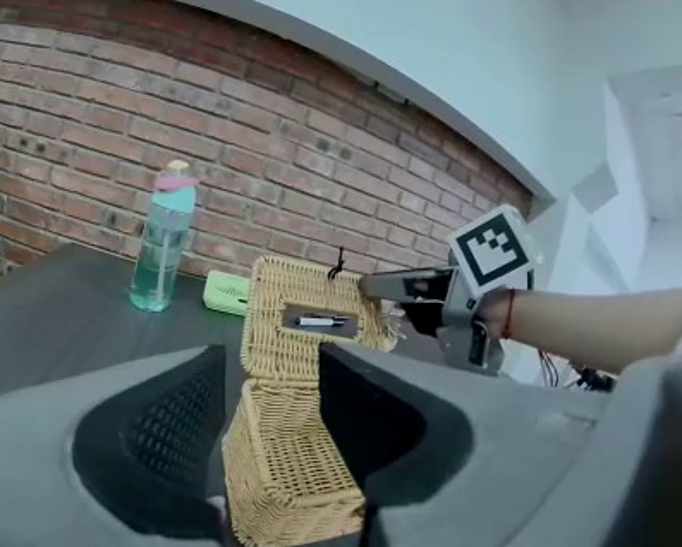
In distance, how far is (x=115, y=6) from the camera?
0.874ft

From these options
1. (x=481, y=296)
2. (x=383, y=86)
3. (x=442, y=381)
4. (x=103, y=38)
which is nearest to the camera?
(x=442, y=381)

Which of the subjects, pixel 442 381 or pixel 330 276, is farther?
pixel 330 276

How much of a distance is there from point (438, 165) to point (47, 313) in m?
1.078

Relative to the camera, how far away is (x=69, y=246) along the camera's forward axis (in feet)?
1.346

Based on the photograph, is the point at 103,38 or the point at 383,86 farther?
the point at 383,86

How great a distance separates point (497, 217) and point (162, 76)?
28.56 inches

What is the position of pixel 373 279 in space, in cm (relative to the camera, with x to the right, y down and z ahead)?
(3.9, 0.7, 31.5)

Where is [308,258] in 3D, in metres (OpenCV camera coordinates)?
(-0.092, -0.040, 0.739)

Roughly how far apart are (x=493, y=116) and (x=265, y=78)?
2.453 feet

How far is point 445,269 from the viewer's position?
0.271 meters

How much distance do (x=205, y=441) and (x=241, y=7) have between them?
2.391 ft

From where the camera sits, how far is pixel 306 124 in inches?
24.06

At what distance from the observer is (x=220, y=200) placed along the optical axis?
579 millimetres

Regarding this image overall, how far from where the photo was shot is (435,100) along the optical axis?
0.635m

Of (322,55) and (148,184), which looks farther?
(322,55)

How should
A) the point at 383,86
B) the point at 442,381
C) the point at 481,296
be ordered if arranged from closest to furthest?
1. the point at 442,381
2. the point at 481,296
3. the point at 383,86

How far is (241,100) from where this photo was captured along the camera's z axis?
516 mm

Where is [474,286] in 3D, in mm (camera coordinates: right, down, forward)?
(125, 15, 243)

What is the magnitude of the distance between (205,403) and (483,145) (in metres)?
1.047

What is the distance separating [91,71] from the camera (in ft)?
1.030

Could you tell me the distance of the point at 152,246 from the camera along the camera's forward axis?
36.6 cm

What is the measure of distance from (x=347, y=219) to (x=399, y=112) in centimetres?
38.0
